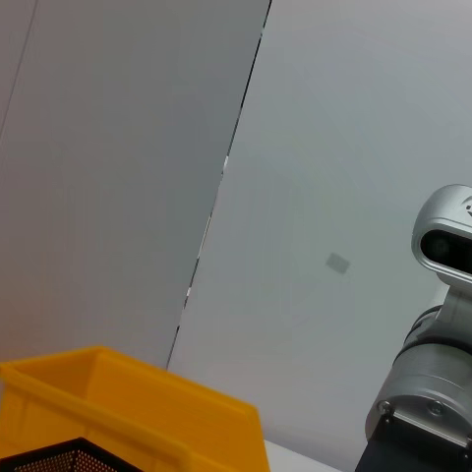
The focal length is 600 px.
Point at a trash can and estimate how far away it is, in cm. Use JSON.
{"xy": [126, 394], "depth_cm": 59.7}
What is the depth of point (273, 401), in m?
0.852
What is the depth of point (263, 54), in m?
0.865
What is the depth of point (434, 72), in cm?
82.1
